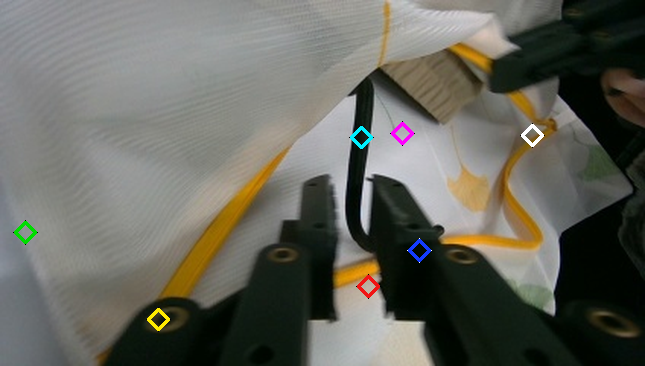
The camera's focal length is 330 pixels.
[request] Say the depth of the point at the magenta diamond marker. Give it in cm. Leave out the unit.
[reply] 18.5
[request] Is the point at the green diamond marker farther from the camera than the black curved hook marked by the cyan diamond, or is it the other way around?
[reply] black curved hook marked by the cyan diamond
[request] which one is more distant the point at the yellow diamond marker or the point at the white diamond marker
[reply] point at the white diamond marker
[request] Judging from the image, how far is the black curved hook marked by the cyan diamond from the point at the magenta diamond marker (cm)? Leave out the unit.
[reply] 6.6
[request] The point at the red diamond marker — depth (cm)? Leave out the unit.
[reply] 12.8
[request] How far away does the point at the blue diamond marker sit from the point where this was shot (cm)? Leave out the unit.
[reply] 7.4
